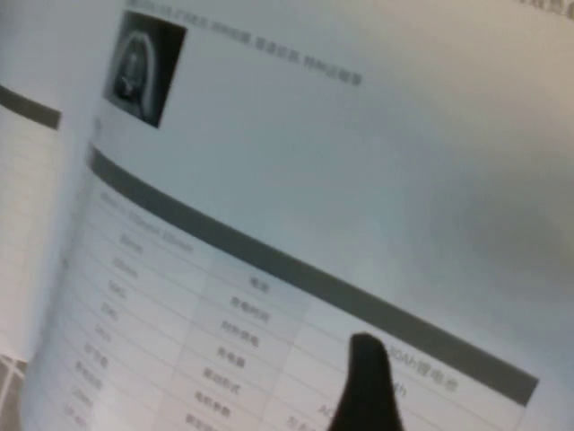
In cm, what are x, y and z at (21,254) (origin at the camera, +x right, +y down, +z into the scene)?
(-11.5, 1.2, 23.8)

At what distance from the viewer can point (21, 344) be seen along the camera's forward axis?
23.9cm

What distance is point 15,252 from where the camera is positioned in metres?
0.239

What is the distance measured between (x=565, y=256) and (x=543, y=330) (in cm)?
2.1

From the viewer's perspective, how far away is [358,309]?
165 millimetres

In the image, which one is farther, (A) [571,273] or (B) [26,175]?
(B) [26,175]

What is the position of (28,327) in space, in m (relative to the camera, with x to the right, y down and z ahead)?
(-0.111, 0.043, 0.237)

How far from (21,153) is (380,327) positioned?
0.171 metres

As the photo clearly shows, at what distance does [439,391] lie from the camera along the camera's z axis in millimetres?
157

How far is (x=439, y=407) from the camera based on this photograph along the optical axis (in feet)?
0.517

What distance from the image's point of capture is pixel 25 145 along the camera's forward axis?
234 millimetres

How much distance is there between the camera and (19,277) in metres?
0.239

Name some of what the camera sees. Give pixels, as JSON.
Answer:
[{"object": "page", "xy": [359, 180]}]

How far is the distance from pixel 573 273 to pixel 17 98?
22.1 cm

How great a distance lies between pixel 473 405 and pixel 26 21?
0.224 meters

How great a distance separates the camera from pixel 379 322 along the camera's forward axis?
6.41 inches

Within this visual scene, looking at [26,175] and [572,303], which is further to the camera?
[26,175]
